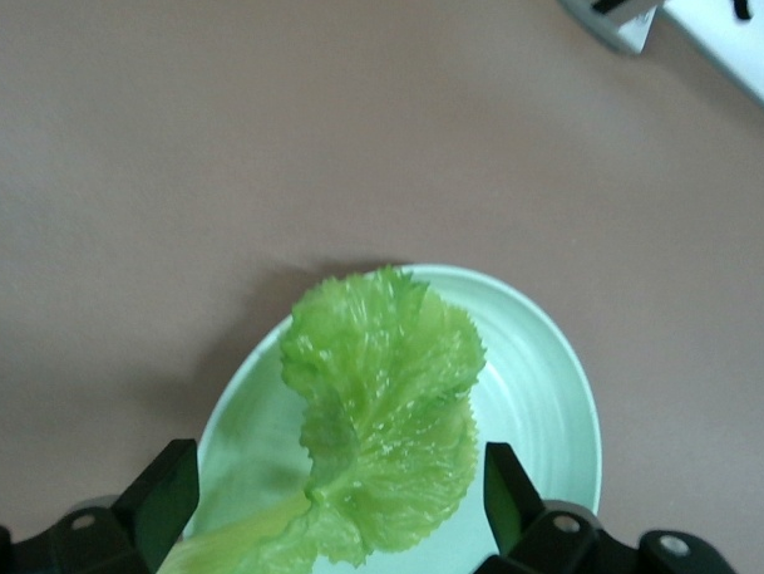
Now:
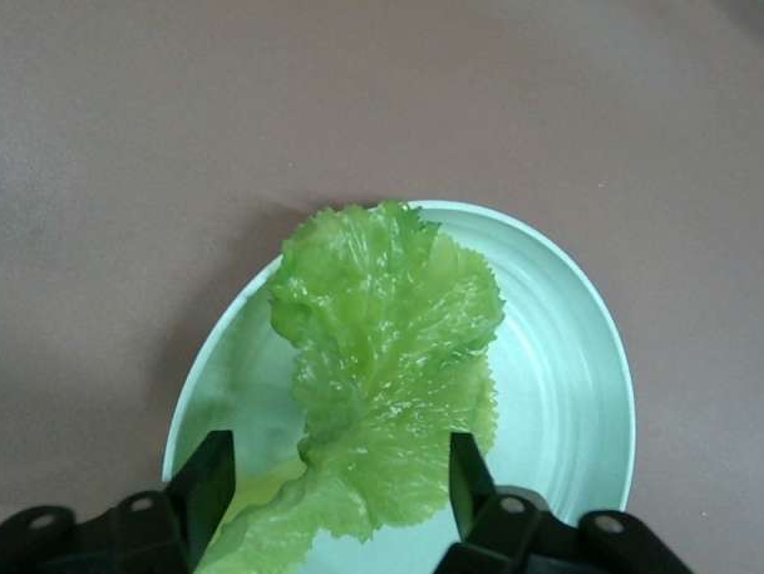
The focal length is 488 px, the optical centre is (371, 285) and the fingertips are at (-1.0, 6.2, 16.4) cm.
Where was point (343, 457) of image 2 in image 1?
[340, 490]
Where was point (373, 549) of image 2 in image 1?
[366, 573]
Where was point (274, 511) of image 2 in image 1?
[282, 542]
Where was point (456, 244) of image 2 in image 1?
[443, 301]
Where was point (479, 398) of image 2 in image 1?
[462, 437]
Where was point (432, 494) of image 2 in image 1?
[418, 523]
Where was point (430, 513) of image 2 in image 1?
[417, 540]
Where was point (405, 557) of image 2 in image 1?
out of view
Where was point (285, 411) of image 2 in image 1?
[293, 454]
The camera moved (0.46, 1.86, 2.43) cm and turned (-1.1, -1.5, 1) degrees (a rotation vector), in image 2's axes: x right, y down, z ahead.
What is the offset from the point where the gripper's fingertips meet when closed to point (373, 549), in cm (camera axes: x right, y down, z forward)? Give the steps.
Same point in image 1: (366, 573)
Lens distortion: small, but the parallax is too slight for a reliable depth
Depth by eye ≈ 19.4 cm
Right of the camera = (x − centre x) × depth / focal length = (373 − 371) × 19.4 / 488 = 0.1 cm
Down from the camera = (y − centre y) × depth / focal length = (549 − 285) × 19.4 / 488 = 10.5 cm
From the fingertips = (right, down, depth) − fingertips = (0.1, 10.5, 19.4) − (-1.0, 6.2, 16.4) = (1.1, 4.3, 3.0) cm
Is that point where the fingertips would close? no
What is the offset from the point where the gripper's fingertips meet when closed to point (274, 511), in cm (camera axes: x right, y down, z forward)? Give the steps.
Same point in image 1: (282, 542)
Lens distortion: small
Without the rotation = (282, 542) rotated by (1.1, 1.5, -1) degrees = (300, 530)
Shift in x = 300 − 274 = 26 px
Pixels from centre = 300 − 371 = -71 px
Depth = (focal length × move right − pixels from centre × move ahead) / shift = (488 × 0.46 − (-71) × 2.43) / 26 = (224.48 − (-172.53)) / 26 = 397.01 / 26 = 15.3 cm
Right of the camera = (x − centre x) × depth / focal length = (274 − 371) × 15.3 / 488 = -3.0 cm
Down from the camera = (y − centre y) × depth / focal length = (511 − 285) × 15.3 / 488 = 7.1 cm
From the fingertips = (right, down, depth) − fingertips = (-3.0, 7.1, 15.3) − (-1.0, 6.2, 16.4) = (-2.0, 0.9, -1.1) cm
Is that point where the fingertips would close? maybe
